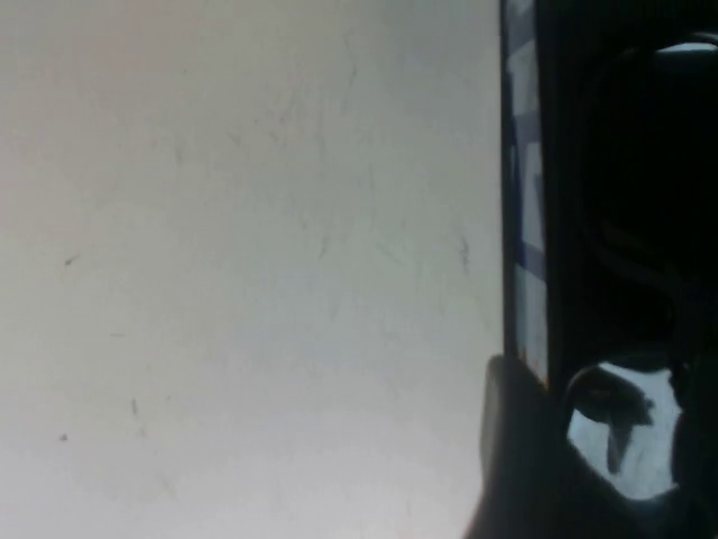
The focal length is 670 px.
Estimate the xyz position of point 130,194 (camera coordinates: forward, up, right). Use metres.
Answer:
(0.198, 0.024, -0.064)

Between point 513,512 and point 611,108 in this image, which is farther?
point 611,108

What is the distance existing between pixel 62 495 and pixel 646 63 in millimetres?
212

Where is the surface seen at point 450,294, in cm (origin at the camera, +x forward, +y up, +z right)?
(20.1, -0.5, 3.0)

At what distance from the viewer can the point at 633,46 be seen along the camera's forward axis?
17.6cm

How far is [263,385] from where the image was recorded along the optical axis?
0.207 metres

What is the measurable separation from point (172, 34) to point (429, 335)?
114mm

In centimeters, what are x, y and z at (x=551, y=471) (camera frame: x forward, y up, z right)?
(7.8, -2.2, 2.3)

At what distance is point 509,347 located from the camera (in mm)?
203

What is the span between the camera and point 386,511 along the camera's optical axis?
0.213m

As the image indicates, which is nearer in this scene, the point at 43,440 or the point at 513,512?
the point at 513,512

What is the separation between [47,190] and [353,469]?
124 mm

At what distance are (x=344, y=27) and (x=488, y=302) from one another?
89 mm

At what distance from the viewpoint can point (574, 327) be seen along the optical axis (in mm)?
188

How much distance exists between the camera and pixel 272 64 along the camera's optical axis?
0.191 meters

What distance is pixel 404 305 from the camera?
0.202 metres

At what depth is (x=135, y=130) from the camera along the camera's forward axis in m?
0.195

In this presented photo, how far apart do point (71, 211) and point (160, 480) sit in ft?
0.285

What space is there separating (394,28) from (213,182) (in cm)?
6.7

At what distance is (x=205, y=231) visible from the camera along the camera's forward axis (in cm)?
19.9
